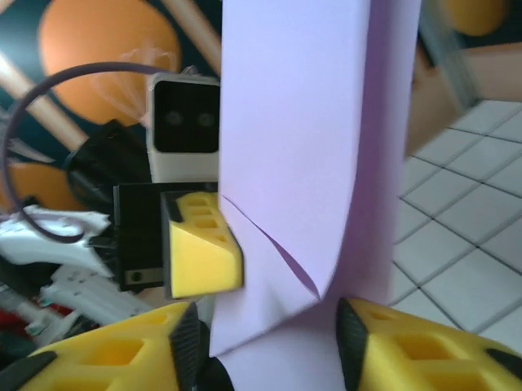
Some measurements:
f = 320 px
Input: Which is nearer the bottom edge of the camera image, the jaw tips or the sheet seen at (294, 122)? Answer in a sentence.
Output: The jaw tips are nearer the bottom of the camera image than the sheet seen at (294, 122).
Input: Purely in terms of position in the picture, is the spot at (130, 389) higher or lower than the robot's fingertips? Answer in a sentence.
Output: In the picture, the spot at (130, 389) appears lower than the robot's fingertips.
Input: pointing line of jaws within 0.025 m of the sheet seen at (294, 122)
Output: No.
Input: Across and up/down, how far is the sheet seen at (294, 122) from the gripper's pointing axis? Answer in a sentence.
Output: It's 0.007 m right and 0.052 m up.
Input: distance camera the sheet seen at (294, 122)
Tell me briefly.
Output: Roughly 0.086 m.
